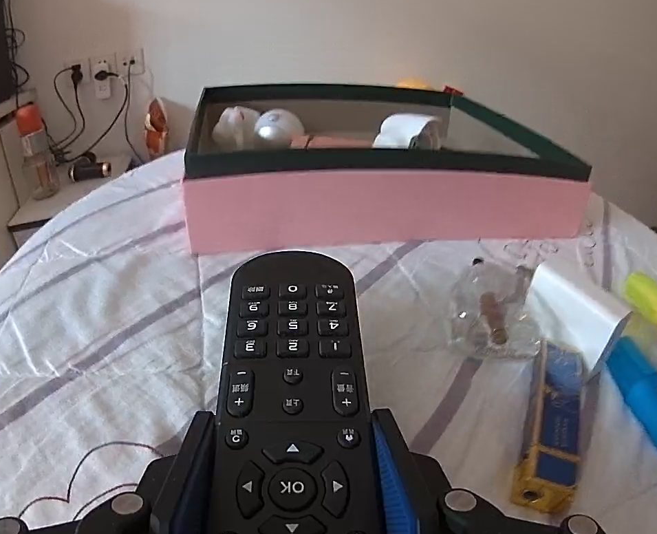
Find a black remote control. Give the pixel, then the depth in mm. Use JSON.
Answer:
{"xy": [292, 411], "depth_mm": 108}

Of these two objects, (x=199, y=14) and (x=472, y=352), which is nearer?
(x=472, y=352)

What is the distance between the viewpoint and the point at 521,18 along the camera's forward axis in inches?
51.22

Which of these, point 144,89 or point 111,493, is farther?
point 144,89

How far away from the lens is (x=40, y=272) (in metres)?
0.208

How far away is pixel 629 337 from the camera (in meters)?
0.177

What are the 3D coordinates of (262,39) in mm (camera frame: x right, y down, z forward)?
(-187, -711, 1171)

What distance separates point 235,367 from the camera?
0.393 feet

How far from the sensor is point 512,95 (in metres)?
1.469

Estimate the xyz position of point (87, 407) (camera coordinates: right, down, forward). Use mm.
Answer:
(-92, 52, 136)

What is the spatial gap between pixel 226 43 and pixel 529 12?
3.712ft

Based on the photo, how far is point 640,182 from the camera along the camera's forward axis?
6.207 feet

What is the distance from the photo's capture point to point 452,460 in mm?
132

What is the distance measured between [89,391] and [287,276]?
0.299 ft

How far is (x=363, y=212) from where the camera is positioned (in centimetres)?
24.6

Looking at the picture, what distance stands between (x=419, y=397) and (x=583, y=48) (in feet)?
6.347

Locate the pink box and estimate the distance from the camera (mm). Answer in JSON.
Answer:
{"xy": [389, 204], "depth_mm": 247}

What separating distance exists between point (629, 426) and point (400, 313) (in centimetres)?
12.5

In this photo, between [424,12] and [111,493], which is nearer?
[111,493]
